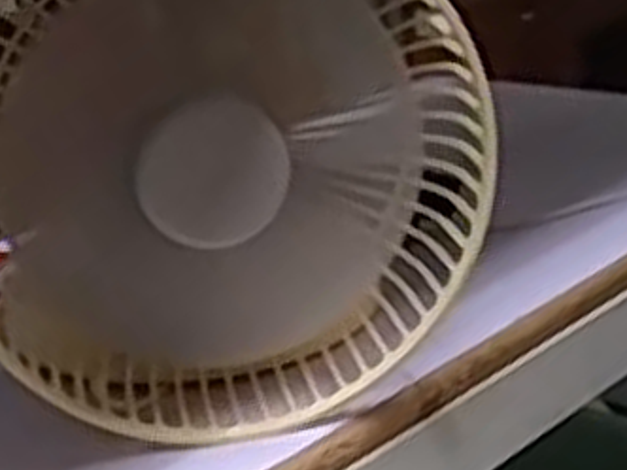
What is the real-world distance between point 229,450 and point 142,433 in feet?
0.107

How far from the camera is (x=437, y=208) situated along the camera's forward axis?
1.835ft

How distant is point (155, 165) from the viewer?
0.511 m

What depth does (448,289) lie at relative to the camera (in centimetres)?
54.2

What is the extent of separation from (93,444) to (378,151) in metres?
0.153

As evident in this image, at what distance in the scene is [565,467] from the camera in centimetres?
95.4

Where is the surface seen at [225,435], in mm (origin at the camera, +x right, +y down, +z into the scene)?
(-32, 72, 538)

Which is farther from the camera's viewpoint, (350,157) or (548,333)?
(548,333)

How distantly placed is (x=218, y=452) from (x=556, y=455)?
45.8 centimetres

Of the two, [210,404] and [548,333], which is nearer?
[210,404]

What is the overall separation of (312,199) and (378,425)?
93mm

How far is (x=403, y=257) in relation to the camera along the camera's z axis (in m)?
0.573

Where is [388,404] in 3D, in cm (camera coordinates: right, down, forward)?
(2.8, 6.4, 56.3)

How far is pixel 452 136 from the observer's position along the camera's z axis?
543 mm

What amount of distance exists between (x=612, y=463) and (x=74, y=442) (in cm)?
48.2

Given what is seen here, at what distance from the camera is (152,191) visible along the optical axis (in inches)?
20.25

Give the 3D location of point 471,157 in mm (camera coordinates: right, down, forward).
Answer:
(57, -28, 541)

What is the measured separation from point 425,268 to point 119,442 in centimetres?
13.2

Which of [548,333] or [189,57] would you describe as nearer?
[189,57]

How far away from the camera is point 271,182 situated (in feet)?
1.699

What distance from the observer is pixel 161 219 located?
0.519 metres
